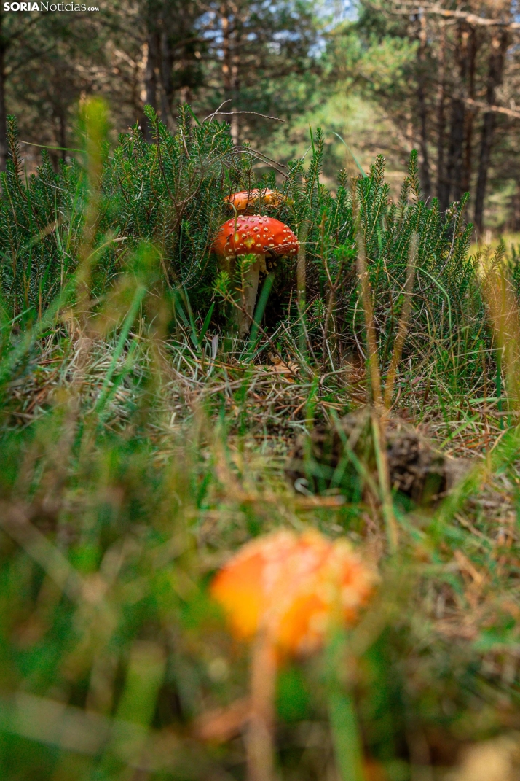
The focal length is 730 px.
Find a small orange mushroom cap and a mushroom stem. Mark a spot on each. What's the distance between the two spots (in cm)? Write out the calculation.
Small orange mushroom cap: at (292, 589), depth: about 45.6 cm
Mushroom stem: at (249, 294), depth: about 91.5 cm
Offset in the image plane: about 24.8 cm
Depth offset = 91.5 - 45.6 = 45.9 cm
Distance = sqrt(offset in the image plane^2 + depth offset^2) = sqrt(24.8^2 + 45.9^2) = 52.2 cm
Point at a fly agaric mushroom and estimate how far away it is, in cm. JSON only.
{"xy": [258, 246], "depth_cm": 84.2}
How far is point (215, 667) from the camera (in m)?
0.443
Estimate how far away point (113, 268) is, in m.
0.881
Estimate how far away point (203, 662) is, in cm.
44.6
